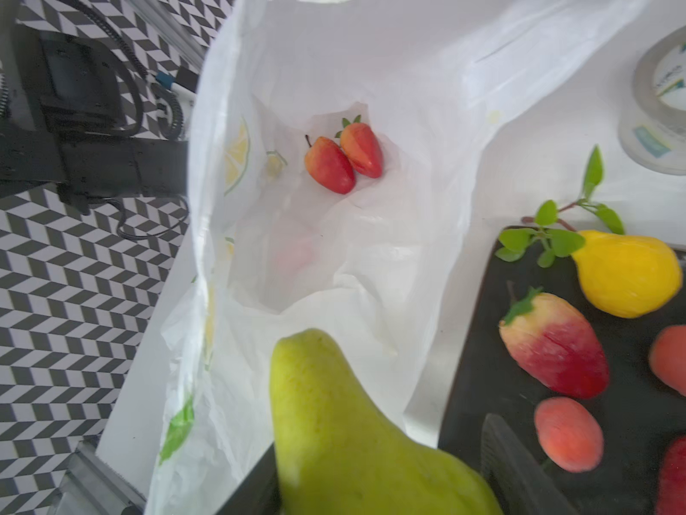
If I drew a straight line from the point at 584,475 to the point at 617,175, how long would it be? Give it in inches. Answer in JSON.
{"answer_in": 8.9}
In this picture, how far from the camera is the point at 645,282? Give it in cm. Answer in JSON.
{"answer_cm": 16.0}
